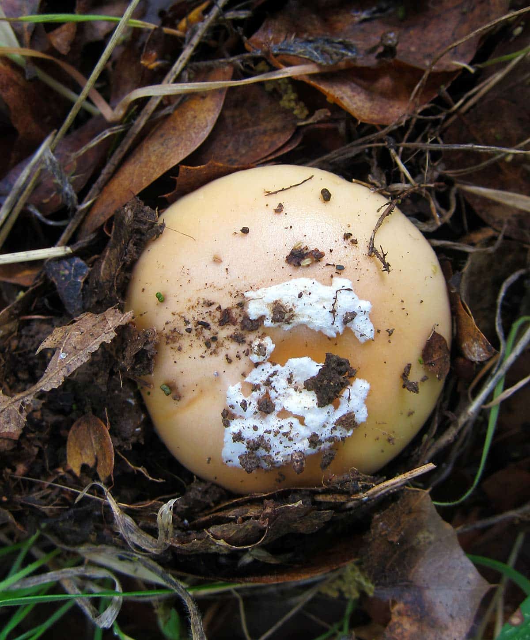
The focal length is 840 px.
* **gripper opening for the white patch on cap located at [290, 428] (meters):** 0.03
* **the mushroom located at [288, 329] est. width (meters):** 0.07
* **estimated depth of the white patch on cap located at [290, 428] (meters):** 0.18
